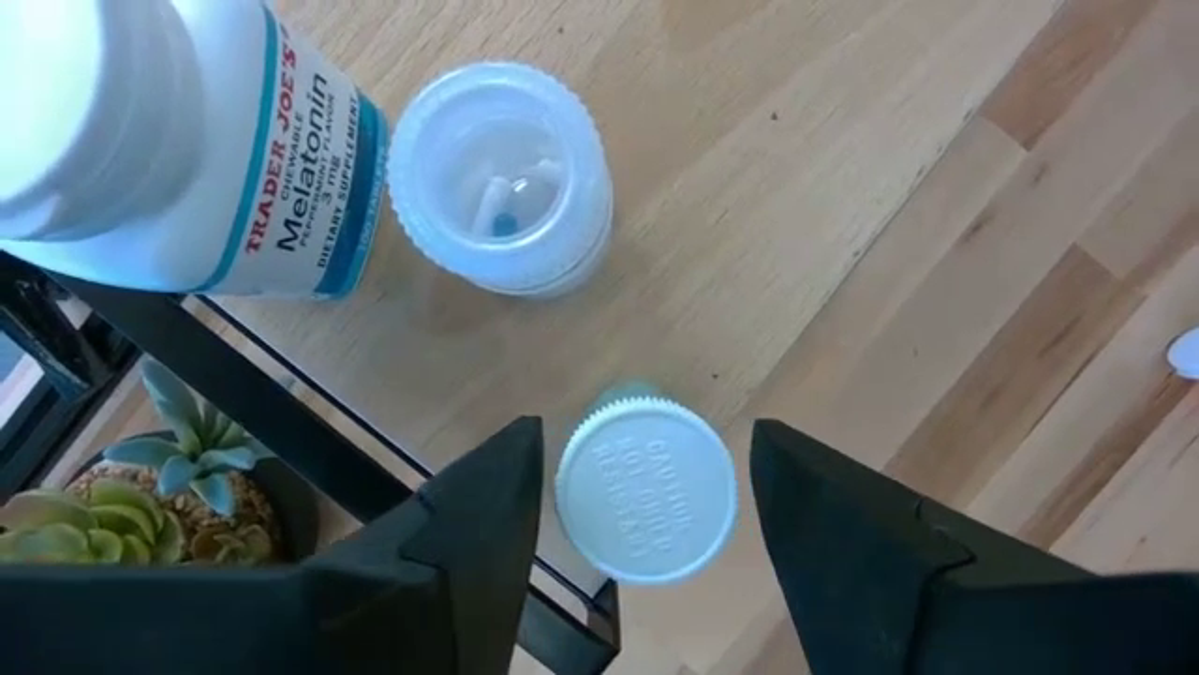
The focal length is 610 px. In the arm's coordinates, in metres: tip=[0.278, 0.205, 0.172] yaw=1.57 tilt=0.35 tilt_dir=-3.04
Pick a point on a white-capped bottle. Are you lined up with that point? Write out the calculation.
White-capped bottle: pixel (645, 490)
Going straight down, the gripper lands at: (660, 449)
Gap right in the image: about -0.003 m
Gap up in the image: about -0.002 m
Image right, in the arm's axes = (cos(yaw), sin(yaw)) = (cos(1.57), sin(1.57)) = (0.001, 1.000)
Image up, in the arm's axes = (-sin(yaw), cos(yaw)) = (-1.000, 0.001)
Move = gap right * image right + gap up * image up = -0.003 * (0.001, 1.000) + (-0.002) * (-1.000, 0.001) = (0.002, -0.003) m
New position = tip + move = (0.278, 0.205) + (0.002, -0.003) = (0.280, 0.202) m
Length of the move = sqrt(0.002^2 + (-0.003)^2) = 0.004 m
Lined up (within 0.02 m)? 0.004 < 0.02, so yes
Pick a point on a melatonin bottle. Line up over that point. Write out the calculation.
Melatonin bottle: pixel (169, 130)
Going straight down, the gripper lands at: (660, 449)
Gap right in the image: about -0.065 m
Gap up in the image: about 0.046 m
Image right, in the arm's axes = (cos(yaw), sin(yaw)) = (cos(1.57), sin(1.57)) = (0.001, 1.000)
Image up, in the arm's axes = (-sin(yaw), cos(yaw)) = (-1.000, 0.001)
Move = gap right * image right + gap up * image up = -0.065 * (0.001, 1.000) + 0.046 * (-1.000, 0.001) = (-0.046, -0.065) m
New position = tip + move = (0.278, 0.205) + (-0.046, -0.065) = (0.232, 0.140) m
Length of the move = sqrt((-0.046)^2 + (-0.065)^2) = 0.080 m
Lined up before moving (within 0.02 m)? 0.080 >= 0.02, so no
